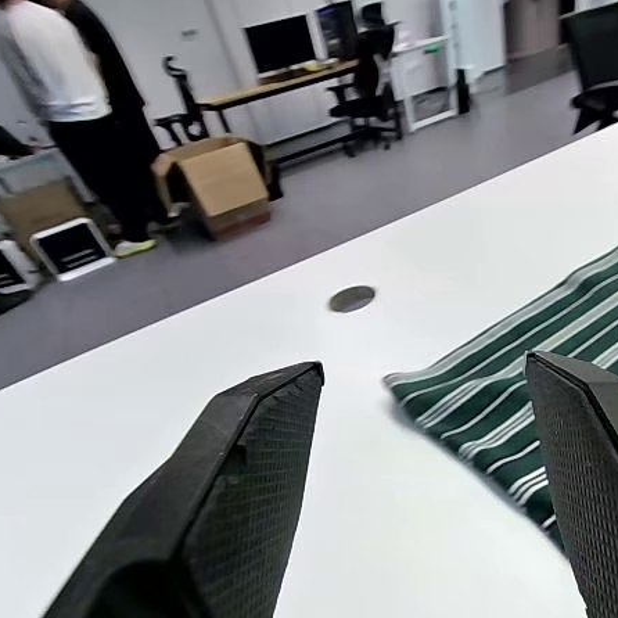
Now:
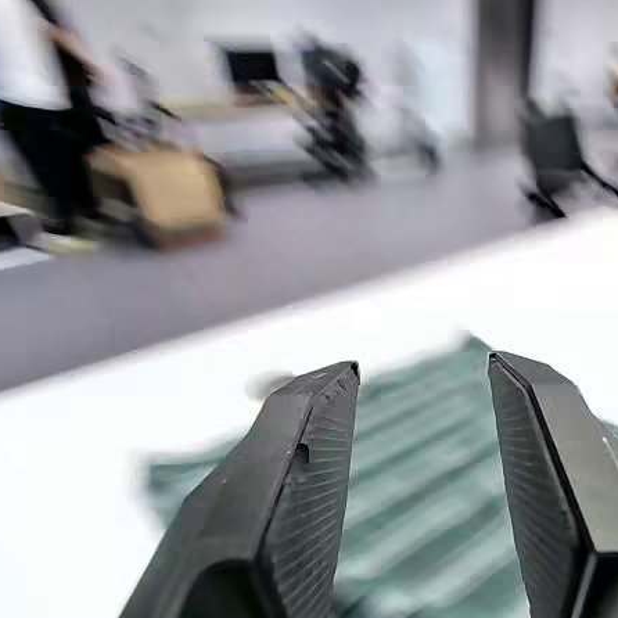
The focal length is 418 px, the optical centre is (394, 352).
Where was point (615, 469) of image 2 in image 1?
on the gripper
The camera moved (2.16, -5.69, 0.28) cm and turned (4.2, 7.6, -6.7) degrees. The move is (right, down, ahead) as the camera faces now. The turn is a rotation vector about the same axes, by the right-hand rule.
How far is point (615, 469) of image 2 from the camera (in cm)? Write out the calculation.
Same point in image 1: it moves with the camera, so can't triangulate
Depth by eye ~ 5.8 cm
